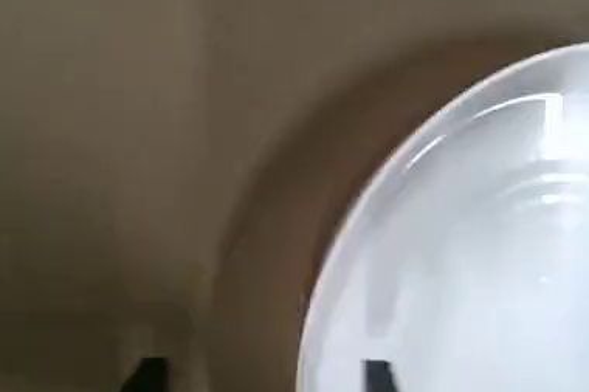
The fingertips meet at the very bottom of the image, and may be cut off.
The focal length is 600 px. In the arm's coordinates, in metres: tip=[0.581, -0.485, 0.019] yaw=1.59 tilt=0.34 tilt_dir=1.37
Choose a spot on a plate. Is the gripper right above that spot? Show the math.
Plate: pixel (564, 261)
Where the gripper would land: (252, 358)
Offset right in the image ≈ 0.095 m
Offset up in the image ≈ 0.024 m
Image right, in the arm's axes = (cos(yaw), sin(yaw)) = (cos(1.59), sin(1.59)) = (-0.019, 1.000)
Image up, in the arm's axes = (-sin(yaw), cos(yaw)) = (-1.000, -0.019)
Move = offset right × image right + offset up × image up = 0.095 × (-0.019, 1.000) + 0.024 × (-1.000, -0.019) = (-0.026, 0.095) m
Goal = tip + move = (0.581, -0.485) + (-0.026, 0.095) = (0.555, -0.390) m
Distance to move = √((-0.026)² + 0.095²) = 0.098 m
Lined up (within 0.02 m)? 0.098 ≥ 0.02, so no
